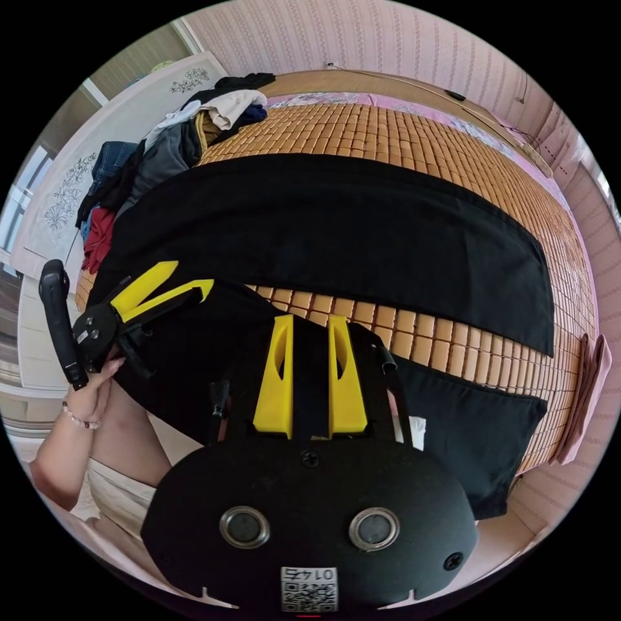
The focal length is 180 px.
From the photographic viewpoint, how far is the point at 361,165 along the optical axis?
0.816 ft

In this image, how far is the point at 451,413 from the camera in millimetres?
171

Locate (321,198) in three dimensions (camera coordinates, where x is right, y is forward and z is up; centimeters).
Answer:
(1.4, 24.6, 18.2)

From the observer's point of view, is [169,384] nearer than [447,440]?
No

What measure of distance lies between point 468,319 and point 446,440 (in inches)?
6.44

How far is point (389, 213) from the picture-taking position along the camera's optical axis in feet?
0.745

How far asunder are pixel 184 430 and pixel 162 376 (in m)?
0.095

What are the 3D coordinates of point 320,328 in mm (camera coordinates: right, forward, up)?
(10, 216, -14)

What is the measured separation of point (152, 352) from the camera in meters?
0.242

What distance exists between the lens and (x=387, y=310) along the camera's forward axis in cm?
21.4

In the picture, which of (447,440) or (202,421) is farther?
(202,421)

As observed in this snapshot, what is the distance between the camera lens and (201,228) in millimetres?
270

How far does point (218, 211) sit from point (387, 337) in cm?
34.6

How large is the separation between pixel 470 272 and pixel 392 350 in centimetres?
16.7

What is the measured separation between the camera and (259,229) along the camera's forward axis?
0.827ft

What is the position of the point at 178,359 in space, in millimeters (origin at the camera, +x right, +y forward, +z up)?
(-207, 233, -67)

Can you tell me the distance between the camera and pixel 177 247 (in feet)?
0.889

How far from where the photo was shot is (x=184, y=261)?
0.263 metres

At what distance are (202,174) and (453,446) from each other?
696 millimetres

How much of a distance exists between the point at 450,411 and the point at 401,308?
150 millimetres

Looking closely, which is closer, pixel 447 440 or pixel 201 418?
pixel 447 440
